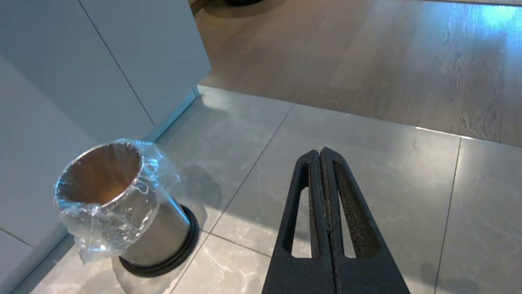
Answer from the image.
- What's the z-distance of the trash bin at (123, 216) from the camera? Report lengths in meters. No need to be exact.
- approximately 0.61 meters
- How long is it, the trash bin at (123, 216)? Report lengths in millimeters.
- approximately 344 millimeters
